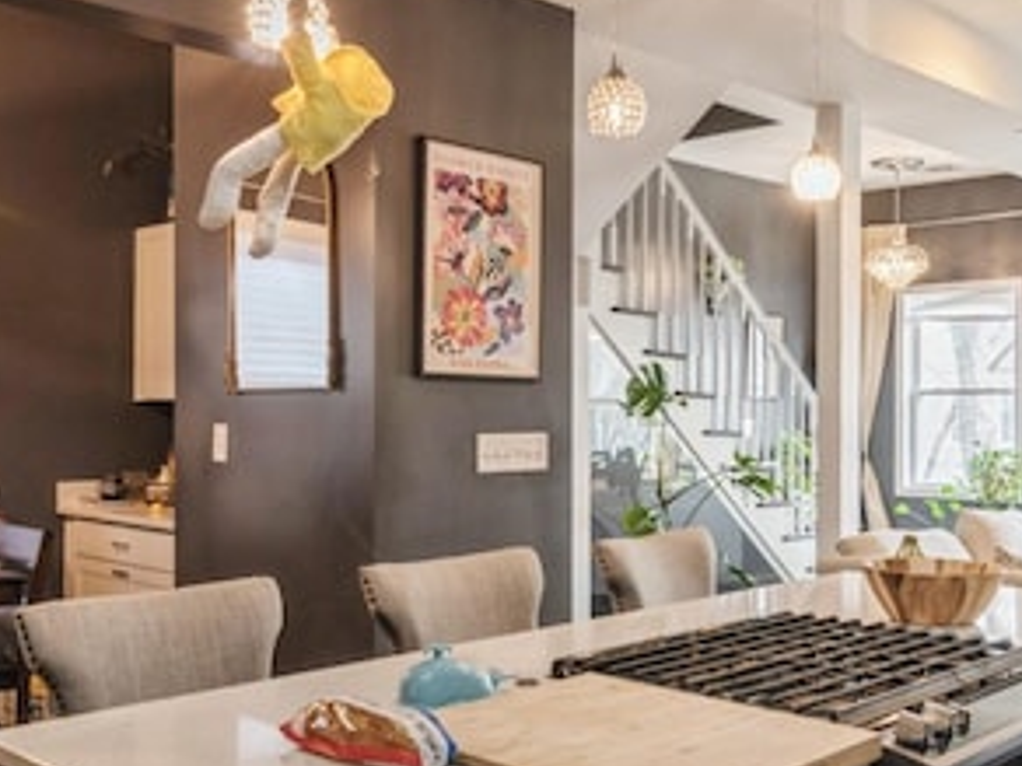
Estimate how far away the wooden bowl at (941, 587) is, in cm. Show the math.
Opposite edges: (866, 579), (1001, 586)
Real size ≈ 25.9 cm
Size in pixels = √((1001 - 866)² + (586 - 579)²) = 135 px
Focal length ≈ 1190 px
Distance = focal length × real size / size in pixels = 1190 × 25.9 / 135 = 228.3 cm
